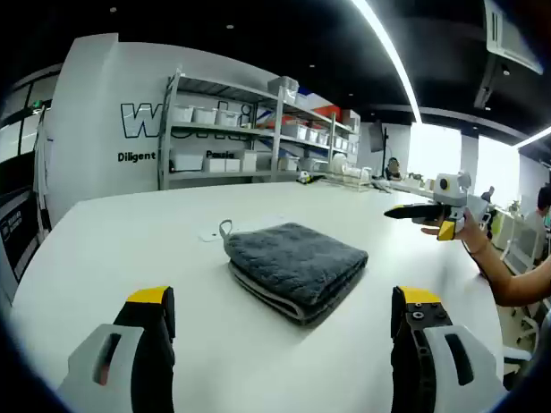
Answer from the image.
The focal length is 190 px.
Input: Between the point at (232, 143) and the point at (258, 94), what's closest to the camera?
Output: point at (258, 94)
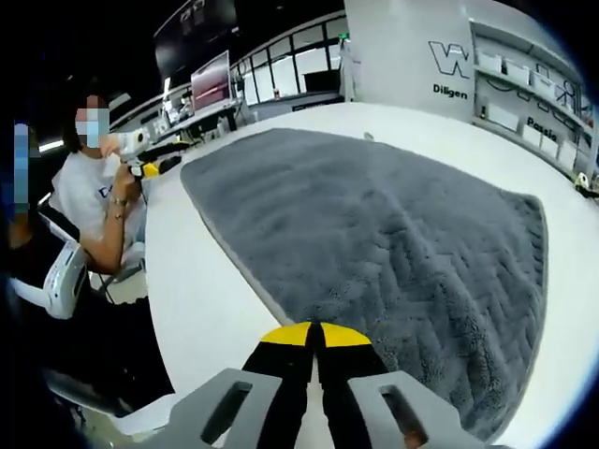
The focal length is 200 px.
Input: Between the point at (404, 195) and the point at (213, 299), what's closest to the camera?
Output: point at (213, 299)
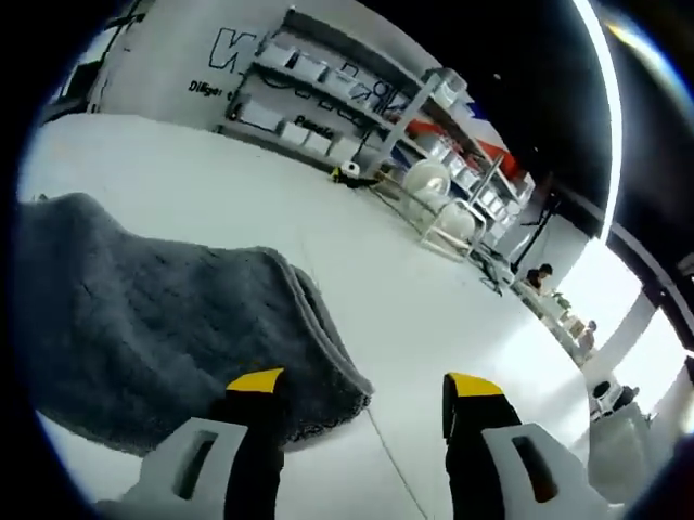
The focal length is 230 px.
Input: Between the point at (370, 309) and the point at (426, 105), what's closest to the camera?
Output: point at (370, 309)
